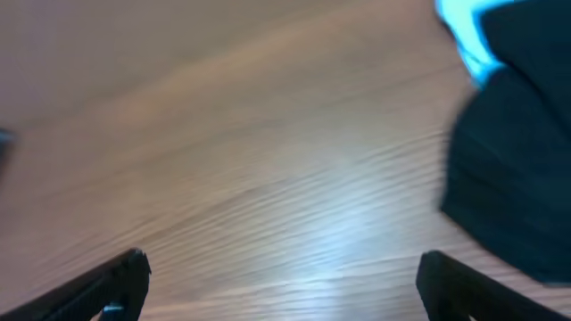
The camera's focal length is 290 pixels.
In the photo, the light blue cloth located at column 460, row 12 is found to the right of the gripper.
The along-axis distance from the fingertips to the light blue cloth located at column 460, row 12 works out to 33.4 centimetres.
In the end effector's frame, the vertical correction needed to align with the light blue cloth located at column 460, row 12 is 8.9 centimetres up.
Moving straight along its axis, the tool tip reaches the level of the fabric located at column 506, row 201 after 17.6 centimetres.
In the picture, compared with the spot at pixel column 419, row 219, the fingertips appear lower.
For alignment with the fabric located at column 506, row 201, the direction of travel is right.
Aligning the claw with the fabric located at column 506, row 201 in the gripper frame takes 22.5 centimetres right and 8.8 centimetres down.
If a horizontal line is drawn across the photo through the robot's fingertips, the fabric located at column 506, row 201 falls above it.
